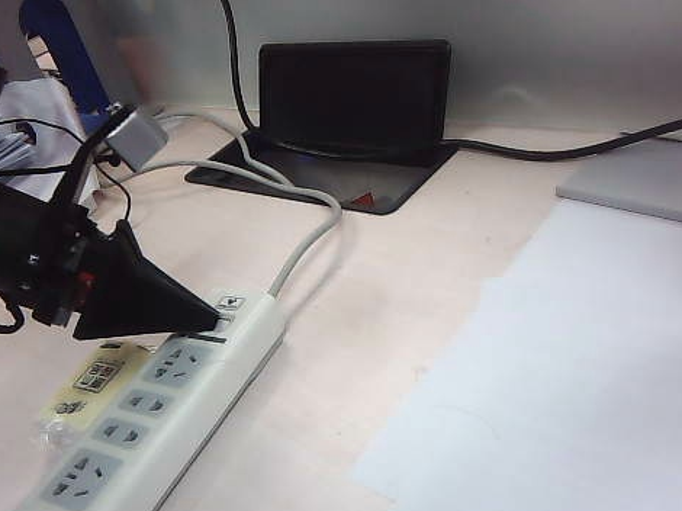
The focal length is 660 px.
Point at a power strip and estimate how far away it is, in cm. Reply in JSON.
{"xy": [89, 510], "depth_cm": 32.8}
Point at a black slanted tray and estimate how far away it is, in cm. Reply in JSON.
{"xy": [363, 99], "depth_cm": 61.2}
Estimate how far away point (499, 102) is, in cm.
57.1
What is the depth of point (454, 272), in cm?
44.6
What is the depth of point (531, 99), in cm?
55.0
